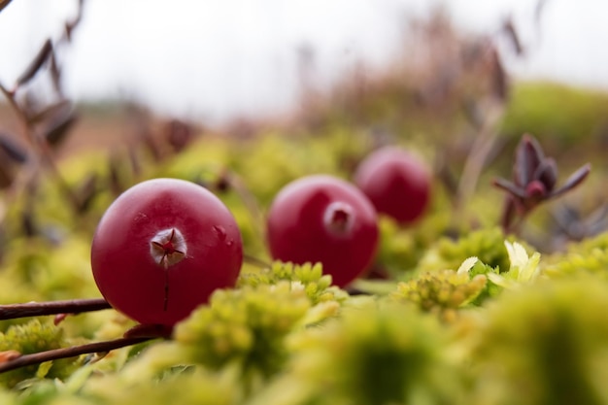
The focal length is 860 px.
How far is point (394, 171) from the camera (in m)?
0.142
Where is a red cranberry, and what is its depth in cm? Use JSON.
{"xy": [165, 251], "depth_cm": 7.9}
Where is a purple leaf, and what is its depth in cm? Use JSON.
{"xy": [527, 159], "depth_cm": 10.4}
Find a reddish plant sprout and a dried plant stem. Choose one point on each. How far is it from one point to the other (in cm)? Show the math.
Reddish plant sprout: at (532, 182), depth ≈ 10.3 cm
Dried plant stem: at (478, 156), depth ≈ 15.1 cm
Difference across the image ≈ 0.6 cm
Depth difference = 15.1 − 10.3 = 4.8 cm
Distance = √(difference across the image² + depth difference²) = √(0.6² + 4.8²) = 4.8 cm
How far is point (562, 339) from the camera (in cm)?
6.4
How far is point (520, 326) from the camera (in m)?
0.064
